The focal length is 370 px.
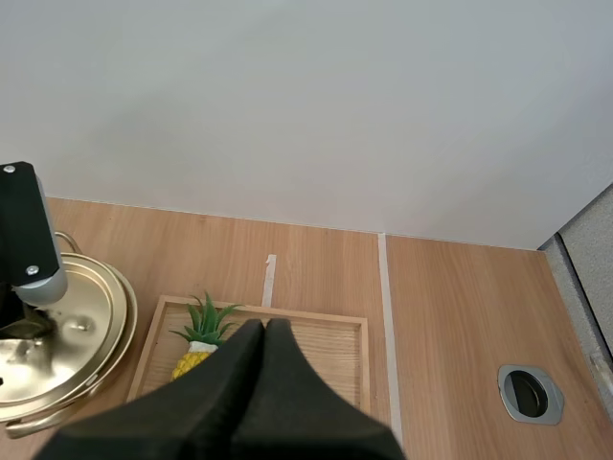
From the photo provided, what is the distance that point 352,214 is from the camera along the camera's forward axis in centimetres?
54.4

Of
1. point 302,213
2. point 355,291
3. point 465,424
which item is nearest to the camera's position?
point 465,424

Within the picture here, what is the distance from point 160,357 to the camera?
1.401 ft

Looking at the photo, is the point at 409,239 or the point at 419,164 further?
the point at 409,239

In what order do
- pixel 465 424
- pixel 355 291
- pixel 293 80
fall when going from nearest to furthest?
pixel 293 80 → pixel 465 424 → pixel 355 291

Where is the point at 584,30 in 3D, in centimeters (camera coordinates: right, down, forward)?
(24.2, -17.9, 32.3)

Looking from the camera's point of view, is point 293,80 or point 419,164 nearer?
point 293,80

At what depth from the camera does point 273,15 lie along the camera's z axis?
0.33 meters

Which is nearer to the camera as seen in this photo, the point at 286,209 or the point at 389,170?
the point at 389,170

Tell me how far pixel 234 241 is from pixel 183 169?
12.4 centimetres

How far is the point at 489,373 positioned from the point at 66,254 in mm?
530

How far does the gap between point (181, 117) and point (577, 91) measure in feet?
1.37

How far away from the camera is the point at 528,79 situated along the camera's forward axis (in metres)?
0.36

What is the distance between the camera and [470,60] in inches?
13.78

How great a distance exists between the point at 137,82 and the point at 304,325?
13.17 inches

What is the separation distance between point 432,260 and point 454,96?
0.26 metres

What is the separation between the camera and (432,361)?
46.9 cm

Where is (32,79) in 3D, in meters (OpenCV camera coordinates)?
(-0.291, -0.163, 0.387)

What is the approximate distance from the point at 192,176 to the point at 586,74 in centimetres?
45.4

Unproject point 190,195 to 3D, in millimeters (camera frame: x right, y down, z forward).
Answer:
(-169, -54, 529)

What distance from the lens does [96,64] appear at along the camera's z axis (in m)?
0.37

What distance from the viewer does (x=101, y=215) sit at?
0.54m

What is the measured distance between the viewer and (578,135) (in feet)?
1.35
